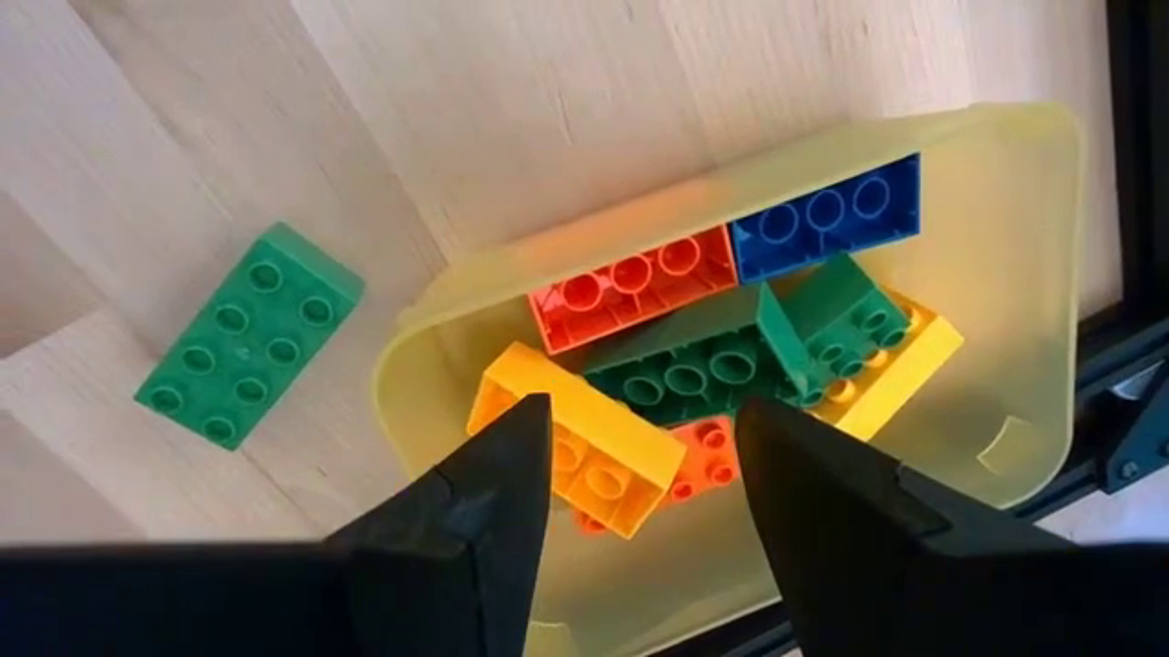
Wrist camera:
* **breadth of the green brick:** 3 cm.
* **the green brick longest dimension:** 7 cm.
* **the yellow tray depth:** 18 cm.
